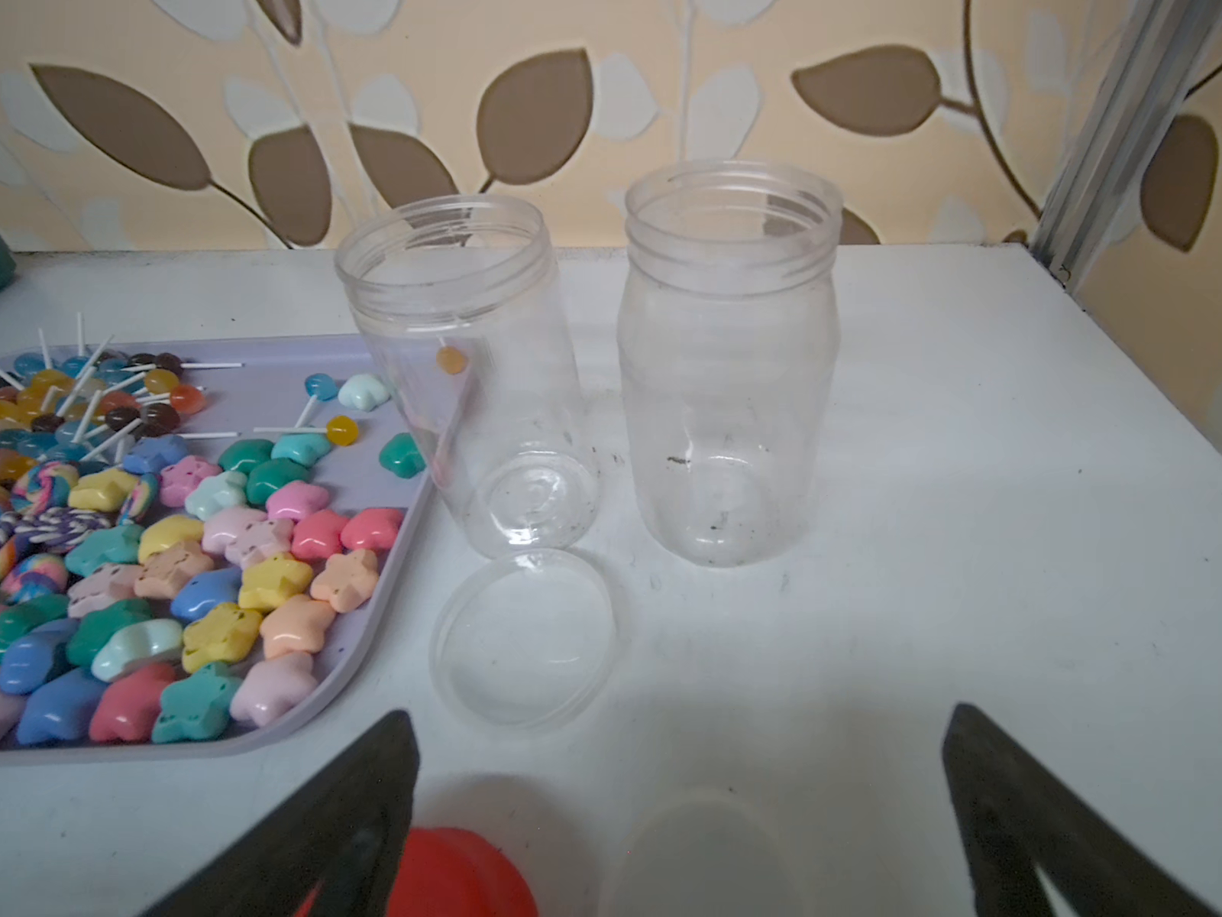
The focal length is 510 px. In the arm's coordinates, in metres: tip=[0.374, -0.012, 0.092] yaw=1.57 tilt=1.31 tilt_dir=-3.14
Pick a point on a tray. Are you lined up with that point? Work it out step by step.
Tray: pixel (280, 354)
Going straight down, the gripper lands at: (679, 859)
Error right in the image ≈ -0.253 m
Error up in the image ≈ 0.245 m
Image right, in the arm's axes = (cos(yaw), sin(yaw)) = (cos(1.57), sin(1.57)) = (0.001, 1.000)
Image up, in the arm's axes = (-sin(yaw), cos(yaw)) = (-1.000, 0.001)
Move = error right · image right + error up · image up = -0.253 · (0.001, 1.000) + 0.245 · (-1.000, 0.001) = (-0.245, -0.253) m
New position = tip + move = (0.374, -0.012) + (-0.245, -0.253) = (0.129, -0.265) m
Length of the move = √((-0.245)² + (-0.253)²) = 0.352 m
Lined up (within 0.02 m)? 0.352 ≥ 0.02, so no
